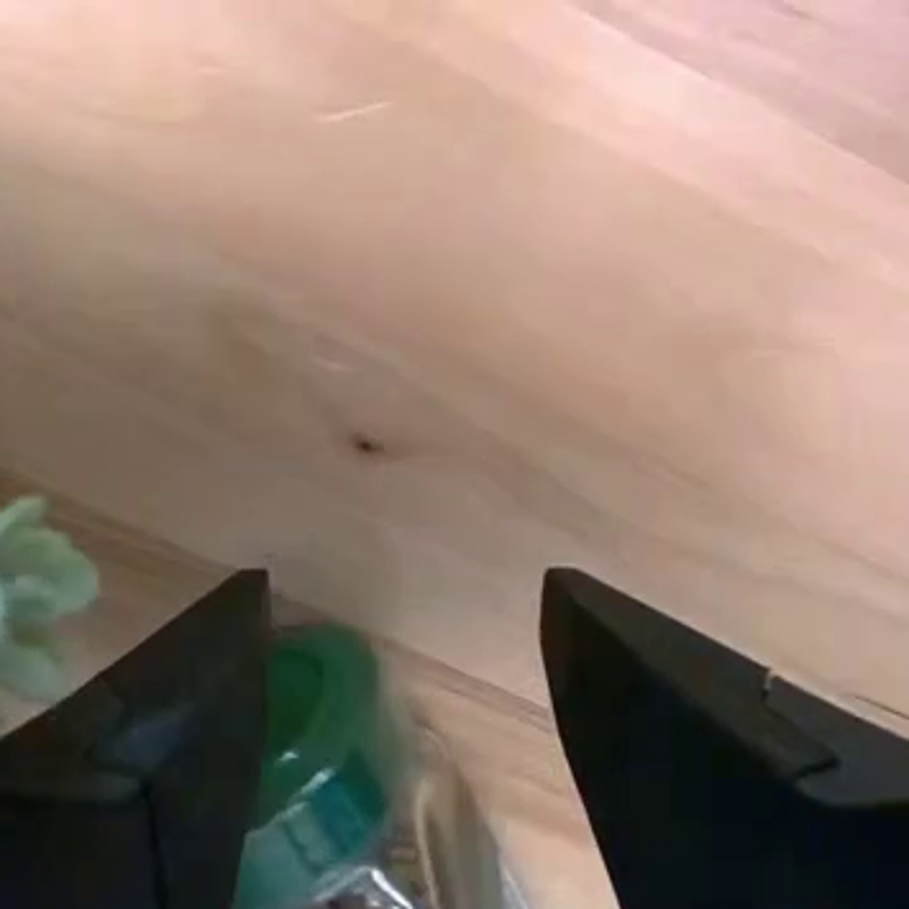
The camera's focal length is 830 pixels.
1. Figure out the three-component gripper-frame offset to the green-lidded jar near [316, 748].
left: 0.5 inches / down: 0.8 inches / back: 0.2 inches
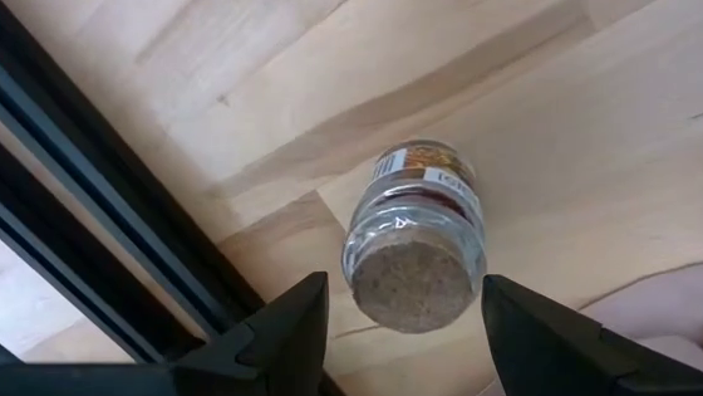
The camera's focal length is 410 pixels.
2. Figure out the three-component gripper-frame offset to the small cork-topped jar near [412, 244].
right: 0.1 inches / up: 0.6 inches / back: 0.2 inches
